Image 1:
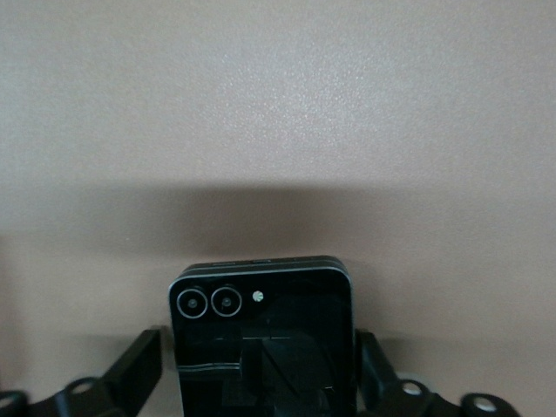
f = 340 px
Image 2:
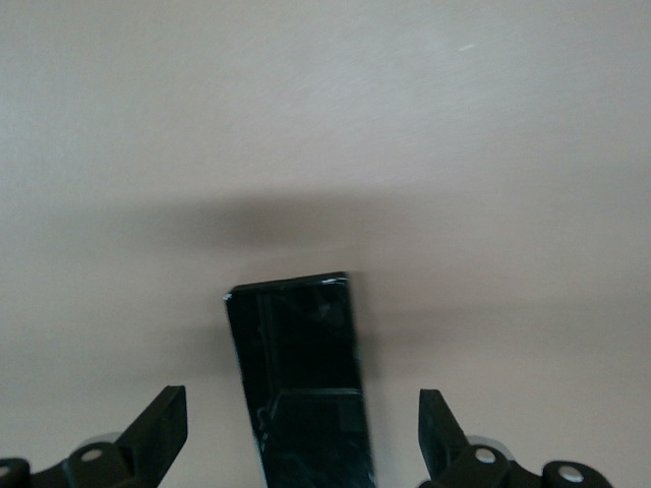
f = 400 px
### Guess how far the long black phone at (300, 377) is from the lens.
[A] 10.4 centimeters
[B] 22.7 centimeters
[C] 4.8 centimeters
[B] 22.7 centimeters

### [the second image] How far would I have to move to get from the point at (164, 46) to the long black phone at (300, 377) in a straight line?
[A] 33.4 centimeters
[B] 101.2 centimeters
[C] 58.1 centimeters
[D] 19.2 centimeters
[D] 19.2 centimeters

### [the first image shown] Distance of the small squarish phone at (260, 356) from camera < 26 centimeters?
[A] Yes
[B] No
[A] Yes

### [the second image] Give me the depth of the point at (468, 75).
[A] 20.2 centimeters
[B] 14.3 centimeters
[A] 20.2 centimeters

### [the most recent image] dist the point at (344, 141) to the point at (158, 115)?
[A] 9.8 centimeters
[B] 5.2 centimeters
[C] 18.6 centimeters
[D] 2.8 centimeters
[A] 9.8 centimeters

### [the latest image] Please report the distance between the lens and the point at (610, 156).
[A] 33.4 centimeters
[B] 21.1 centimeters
[B] 21.1 centimeters

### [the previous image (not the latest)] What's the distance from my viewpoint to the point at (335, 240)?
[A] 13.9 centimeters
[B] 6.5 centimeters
[A] 13.9 centimeters

